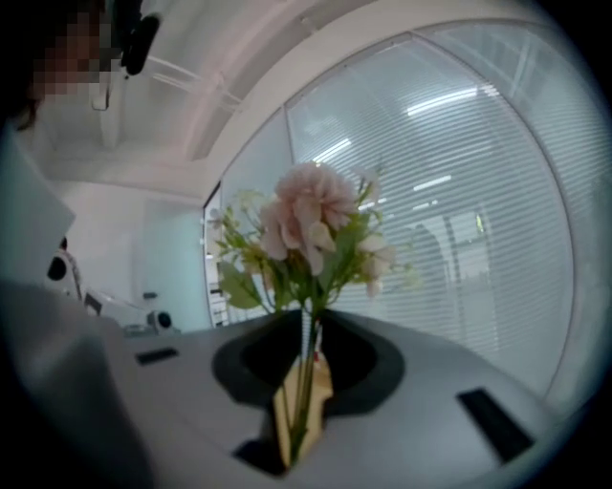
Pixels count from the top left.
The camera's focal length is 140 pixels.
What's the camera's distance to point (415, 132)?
15.3 in
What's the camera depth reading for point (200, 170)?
84.8 in
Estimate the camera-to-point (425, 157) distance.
14.9 in
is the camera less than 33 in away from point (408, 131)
Yes
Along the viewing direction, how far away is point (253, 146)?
42.4 in
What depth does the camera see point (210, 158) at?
79.3 in
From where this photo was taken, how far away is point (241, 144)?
47.4 in
